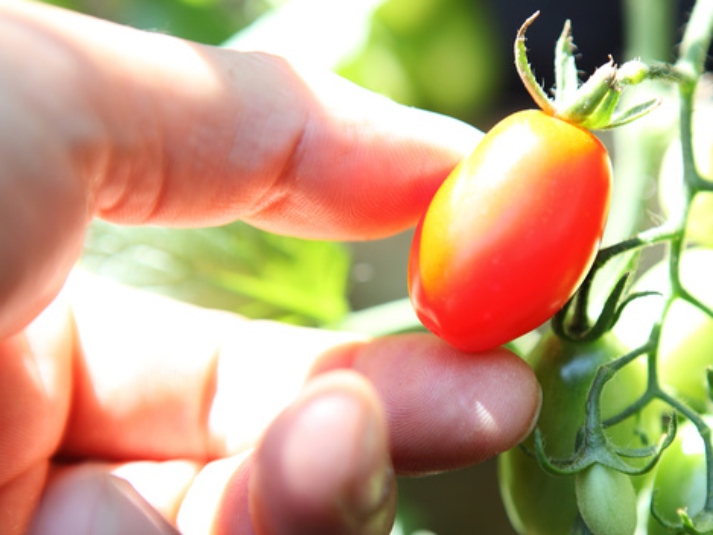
the ripening tomato at pixel x=511, y=233 real-world length: 34mm
the ripening tomato at pixel x=511, y=233 physical width: 23mm
camera depth of the green tomato at pixel x=560, y=430: 200mm
distance from camera to the tomato calyx at pixel x=590, y=91: 182mm
